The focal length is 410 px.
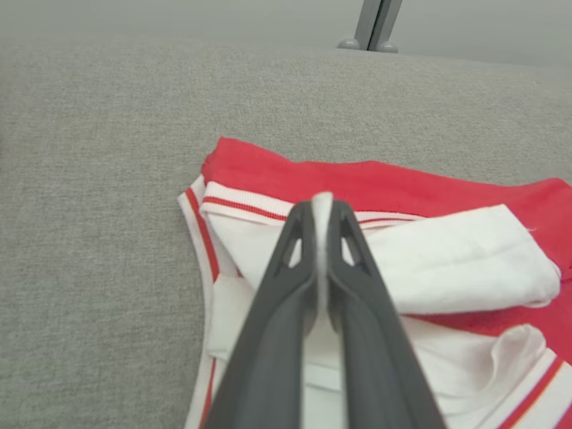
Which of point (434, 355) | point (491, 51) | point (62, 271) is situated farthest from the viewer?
point (491, 51)

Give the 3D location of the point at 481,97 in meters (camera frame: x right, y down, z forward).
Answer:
(0.170, -0.101, 0.331)

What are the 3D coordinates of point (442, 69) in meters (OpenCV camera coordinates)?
(0.152, -0.141, 0.373)

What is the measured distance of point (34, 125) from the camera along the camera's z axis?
0.24 metres

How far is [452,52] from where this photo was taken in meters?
0.69

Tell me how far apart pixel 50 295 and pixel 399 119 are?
232 mm

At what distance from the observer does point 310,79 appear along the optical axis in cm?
31.8

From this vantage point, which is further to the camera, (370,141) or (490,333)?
(370,141)

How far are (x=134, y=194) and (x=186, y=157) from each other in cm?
3.6

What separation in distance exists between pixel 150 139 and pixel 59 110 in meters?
0.06

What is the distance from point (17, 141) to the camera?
0.759 feet

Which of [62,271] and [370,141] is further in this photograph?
[370,141]

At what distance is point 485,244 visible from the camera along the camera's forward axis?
0.15 metres

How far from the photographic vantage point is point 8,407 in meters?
0.15

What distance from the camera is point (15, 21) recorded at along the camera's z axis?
576 millimetres

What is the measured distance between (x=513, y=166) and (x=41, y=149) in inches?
11.41

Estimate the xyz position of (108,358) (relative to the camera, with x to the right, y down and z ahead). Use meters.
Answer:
(-0.066, 0.054, 0.163)

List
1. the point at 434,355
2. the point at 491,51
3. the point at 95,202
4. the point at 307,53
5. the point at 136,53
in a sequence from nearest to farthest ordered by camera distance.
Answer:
the point at 434,355
the point at 95,202
the point at 136,53
the point at 307,53
the point at 491,51

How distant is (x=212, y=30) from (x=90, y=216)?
1.620 feet

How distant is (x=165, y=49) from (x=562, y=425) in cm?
34.5

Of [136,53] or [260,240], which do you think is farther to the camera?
[136,53]

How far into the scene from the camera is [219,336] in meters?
0.17

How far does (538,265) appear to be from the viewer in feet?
0.50
